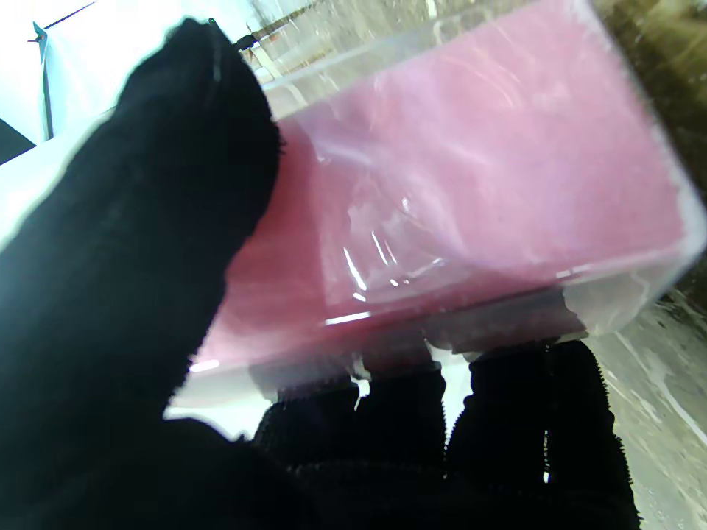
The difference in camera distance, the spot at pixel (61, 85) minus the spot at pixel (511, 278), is two thousand ninety millimetres.
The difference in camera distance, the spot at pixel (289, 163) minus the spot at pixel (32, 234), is twenty-nine millimetres.
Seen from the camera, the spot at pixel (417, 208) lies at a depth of seventy-five millimetres.
